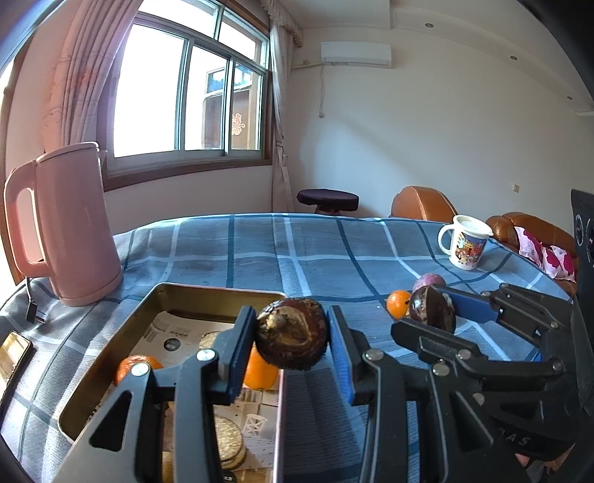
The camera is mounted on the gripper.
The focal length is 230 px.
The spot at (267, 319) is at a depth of 10.5 centimetres.
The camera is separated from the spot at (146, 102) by 88.2 centimetres.
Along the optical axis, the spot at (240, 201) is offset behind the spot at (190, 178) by 61.0 centimetres.
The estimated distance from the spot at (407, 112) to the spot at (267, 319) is 264.7 centimetres.
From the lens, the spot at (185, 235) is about 37.2 centimetres away.
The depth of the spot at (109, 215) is 81.2 centimetres.
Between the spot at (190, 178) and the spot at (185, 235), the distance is 112.7 centimetres.
